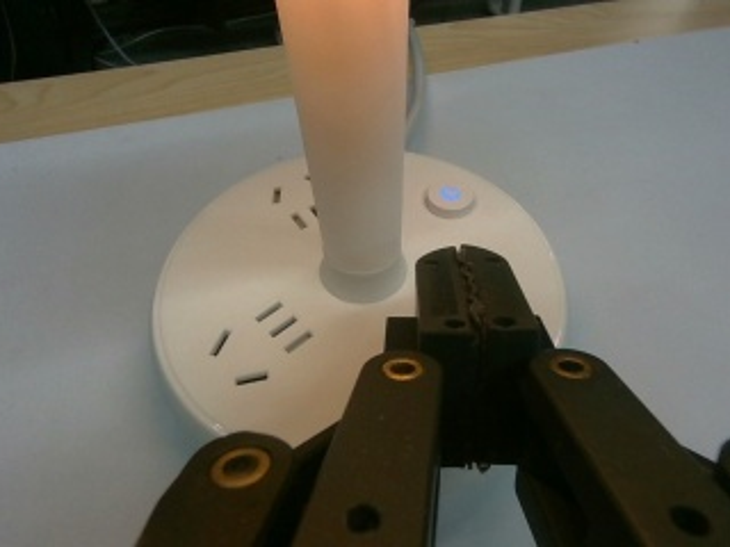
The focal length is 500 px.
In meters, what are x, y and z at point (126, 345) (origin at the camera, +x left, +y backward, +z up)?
(0.076, -0.166, -0.023)

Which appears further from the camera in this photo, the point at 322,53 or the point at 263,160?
the point at 263,160

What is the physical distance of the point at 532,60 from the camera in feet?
0.89

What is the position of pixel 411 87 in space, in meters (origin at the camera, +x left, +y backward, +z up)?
(-0.025, -0.256, 0.097)

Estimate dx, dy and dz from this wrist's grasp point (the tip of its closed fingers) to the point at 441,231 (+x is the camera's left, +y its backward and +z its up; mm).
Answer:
(-3, -38, 20)

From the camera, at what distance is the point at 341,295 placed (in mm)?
135

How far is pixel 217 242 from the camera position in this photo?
0.500 ft

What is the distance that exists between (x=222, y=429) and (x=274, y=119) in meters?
0.17

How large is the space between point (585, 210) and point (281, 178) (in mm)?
121

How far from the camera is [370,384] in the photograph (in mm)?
69

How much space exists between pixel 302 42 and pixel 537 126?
179mm

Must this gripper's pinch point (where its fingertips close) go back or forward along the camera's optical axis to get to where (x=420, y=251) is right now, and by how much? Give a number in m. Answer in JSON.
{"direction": "forward", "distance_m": 0.033}

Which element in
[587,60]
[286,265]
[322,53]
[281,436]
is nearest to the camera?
[322,53]

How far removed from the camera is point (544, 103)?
0.24 meters

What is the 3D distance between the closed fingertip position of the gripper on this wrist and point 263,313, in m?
0.05

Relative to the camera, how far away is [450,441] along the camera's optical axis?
79 millimetres

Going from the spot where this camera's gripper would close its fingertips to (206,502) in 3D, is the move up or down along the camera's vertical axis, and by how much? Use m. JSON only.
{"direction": "down", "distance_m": 0.016}

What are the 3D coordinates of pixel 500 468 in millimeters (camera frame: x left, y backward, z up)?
(-37, -132, -53)

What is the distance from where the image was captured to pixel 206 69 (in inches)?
12.24

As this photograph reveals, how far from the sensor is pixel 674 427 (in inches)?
5.41

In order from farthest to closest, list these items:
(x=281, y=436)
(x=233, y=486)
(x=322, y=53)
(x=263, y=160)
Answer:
(x=263, y=160) > (x=281, y=436) > (x=322, y=53) > (x=233, y=486)

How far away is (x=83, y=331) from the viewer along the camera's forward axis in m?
0.17

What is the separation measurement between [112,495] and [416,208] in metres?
0.12

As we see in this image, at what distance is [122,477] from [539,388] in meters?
0.12

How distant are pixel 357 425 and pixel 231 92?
27.3 centimetres

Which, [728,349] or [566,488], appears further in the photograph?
[728,349]

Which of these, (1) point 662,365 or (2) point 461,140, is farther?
(2) point 461,140
